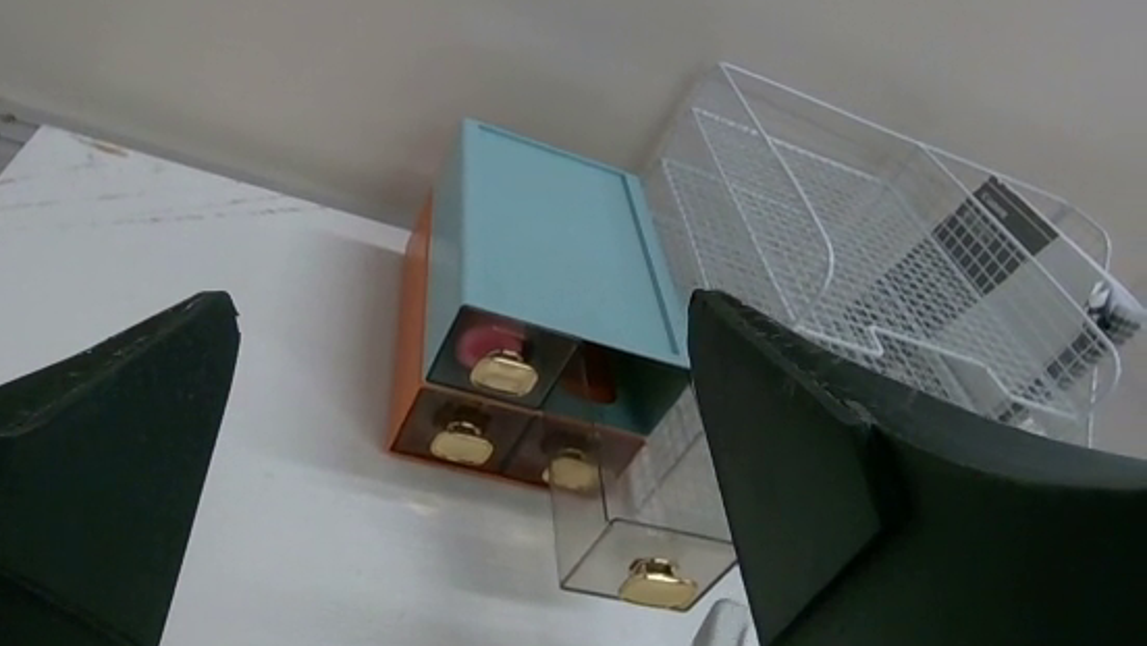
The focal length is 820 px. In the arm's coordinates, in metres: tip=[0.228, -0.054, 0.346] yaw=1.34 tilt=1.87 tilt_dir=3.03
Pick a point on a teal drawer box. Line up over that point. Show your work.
Teal drawer box: at (545, 271)
Spot straight below the gripper: below the picture
Gap right in the picture ≈ 0.123 m
Gap up in the picture ≈ 0.313 m
Picture right, in the arm's axes = (cos(yaw), sin(yaw)) = (cos(1.34), sin(1.34)) = (0.229, 0.973)
Picture up, in the arm's axes = (-sin(yaw), cos(yaw)) = (-0.973, 0.229)
Move = gap right * picture right + gap up * picture up = 0.123 * (0.229, 0.973) + 0.313 * (-0.973, 0.229) = (-0.276, 0.191) m
Goal = tip + move = (0.228, -0.054) + (-0.276, 0.191) = (-0.048, 0.137) m
Length of the move = sqrt((-0.276)^2 + 0.191^2) = 0.336 m
Lined up to begin with (within 0.02 m)? 0.336 >= 0.02, so no
